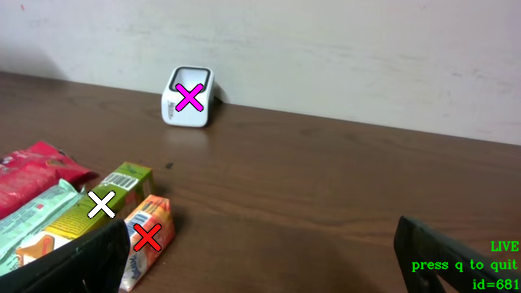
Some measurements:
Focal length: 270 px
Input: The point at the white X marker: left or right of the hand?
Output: left
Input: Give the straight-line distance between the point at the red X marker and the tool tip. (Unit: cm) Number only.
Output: 17.8
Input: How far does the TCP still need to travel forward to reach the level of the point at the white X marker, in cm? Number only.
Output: 12.7
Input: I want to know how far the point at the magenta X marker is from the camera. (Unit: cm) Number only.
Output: 48.5
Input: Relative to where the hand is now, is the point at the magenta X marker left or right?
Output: left
